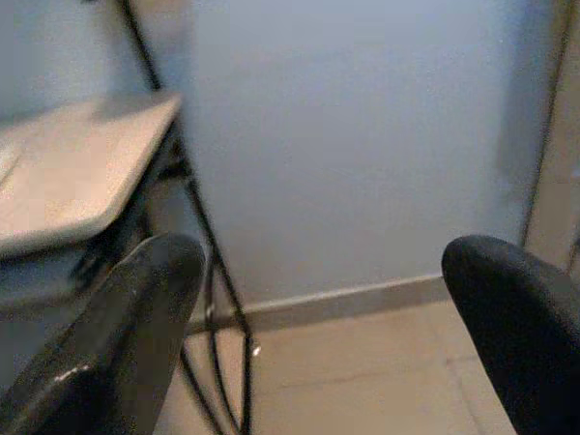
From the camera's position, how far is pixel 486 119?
802mm

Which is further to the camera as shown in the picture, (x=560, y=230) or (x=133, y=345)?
(x=560, y=230)

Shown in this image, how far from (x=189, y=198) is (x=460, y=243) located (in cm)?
77.8

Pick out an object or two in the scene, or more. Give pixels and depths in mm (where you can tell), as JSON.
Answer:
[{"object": "plain pale blue wall", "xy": [369, 128]}, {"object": "light baseboard", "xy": [350, 296]}, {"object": "beige tiled floor", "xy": [369, 390], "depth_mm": 918}, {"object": "pale tabletop", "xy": [71, 171], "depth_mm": 479}]

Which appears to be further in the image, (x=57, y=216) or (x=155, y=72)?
(x=155, y=72)

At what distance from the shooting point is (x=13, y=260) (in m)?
0.385

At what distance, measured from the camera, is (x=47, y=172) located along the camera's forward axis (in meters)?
0.491

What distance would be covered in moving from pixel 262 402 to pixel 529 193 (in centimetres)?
79.8

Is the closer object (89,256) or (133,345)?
(133,345)

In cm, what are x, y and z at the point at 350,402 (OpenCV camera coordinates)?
(14.0, 42.7, 90.3)

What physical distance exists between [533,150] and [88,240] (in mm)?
873

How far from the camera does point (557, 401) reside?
63 millimetres

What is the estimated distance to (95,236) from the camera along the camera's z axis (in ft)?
1.244

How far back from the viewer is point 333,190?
871 millimetres

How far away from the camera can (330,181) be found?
2.814ft

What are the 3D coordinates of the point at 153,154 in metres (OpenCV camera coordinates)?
(-0.183, -0.085, 0.528)

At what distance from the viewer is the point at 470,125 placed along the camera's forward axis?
31.76 inches

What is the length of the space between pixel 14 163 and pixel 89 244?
0.252 meters
